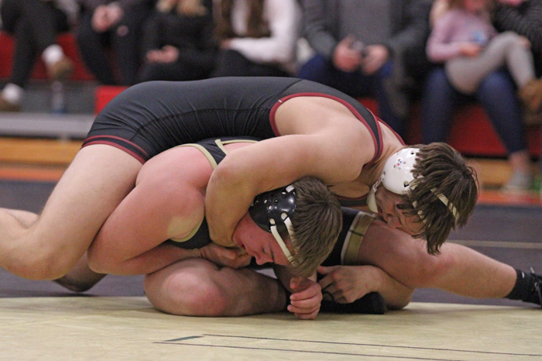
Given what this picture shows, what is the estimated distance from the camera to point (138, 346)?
11.9 ft

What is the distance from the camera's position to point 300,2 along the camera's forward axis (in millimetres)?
12384

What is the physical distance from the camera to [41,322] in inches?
164

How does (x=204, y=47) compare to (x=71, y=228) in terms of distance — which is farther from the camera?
(x=204, y=47)

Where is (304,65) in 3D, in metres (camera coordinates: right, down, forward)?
(0.22, -0.75, 11.37)

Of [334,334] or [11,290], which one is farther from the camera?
[11,290]

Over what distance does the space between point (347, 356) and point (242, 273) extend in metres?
1.20

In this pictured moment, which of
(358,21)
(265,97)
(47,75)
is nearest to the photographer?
(265,97)

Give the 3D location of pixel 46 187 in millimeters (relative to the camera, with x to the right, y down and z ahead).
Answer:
(-1363, 40, 10569)

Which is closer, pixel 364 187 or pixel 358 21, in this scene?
pixel 364 187

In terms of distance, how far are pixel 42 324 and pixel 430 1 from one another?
7.72 m

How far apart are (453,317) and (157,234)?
903mm

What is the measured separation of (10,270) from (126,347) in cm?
124

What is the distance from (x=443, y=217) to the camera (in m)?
4.38

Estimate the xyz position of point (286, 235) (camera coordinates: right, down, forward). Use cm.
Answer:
(4, 13, 417)

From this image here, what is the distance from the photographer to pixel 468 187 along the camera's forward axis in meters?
4.43

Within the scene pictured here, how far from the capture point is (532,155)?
11.4m

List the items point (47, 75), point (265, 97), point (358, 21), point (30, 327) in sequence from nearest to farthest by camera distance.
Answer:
point (30, 327)
point (265, 97)
point (358, 21)
point (47, 75)

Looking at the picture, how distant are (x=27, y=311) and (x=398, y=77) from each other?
6.63 m

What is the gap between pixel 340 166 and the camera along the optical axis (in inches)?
170

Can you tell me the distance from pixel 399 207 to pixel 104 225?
78 cm

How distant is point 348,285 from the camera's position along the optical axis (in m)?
4.76

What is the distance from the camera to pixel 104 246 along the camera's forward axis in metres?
4.60
